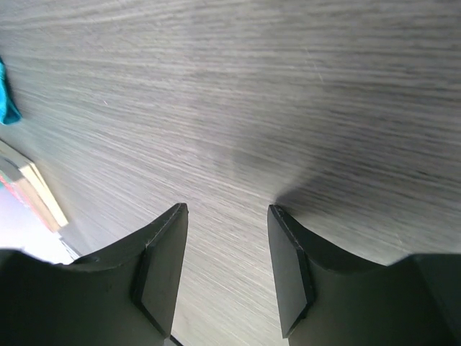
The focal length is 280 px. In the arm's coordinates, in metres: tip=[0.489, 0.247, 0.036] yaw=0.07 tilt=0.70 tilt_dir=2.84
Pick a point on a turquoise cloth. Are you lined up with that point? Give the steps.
Turquoise cloth: pixel (10, 115)
Going straight down, the gripper lands at: (244, 191)
Gap right in the image ≈ -0.362 m
Gap up in the image ≈ -0.054 m (as if seen from straight overhead; perspective puts the point's pixel above the landing spot)
Image right, in the arm's axes = (cos(yaw), sin(yaw)) = (cos(0.07), sin(0.07)) = (0.998, 0.070)
Image up, in the arm's axes = (-sin(yaw), cos(yaw)) = (-0.070, 0.998)
Move = gap right × image right + gap up × image up = -0.362 × (0.998, 0.070) + (-0.054) × (-0.070, 0.998) = (-0.357, -0.079) m
Target = tip + move = (0.489, 0.247) + (-0.357, -0.079) = (0.132, 0.168) m
Distance to move = √((-0.357)² + (-0.079)²) = 0.366 m
Lined up (within 0.02 m)? 0.366 ≥ 0.02, so no
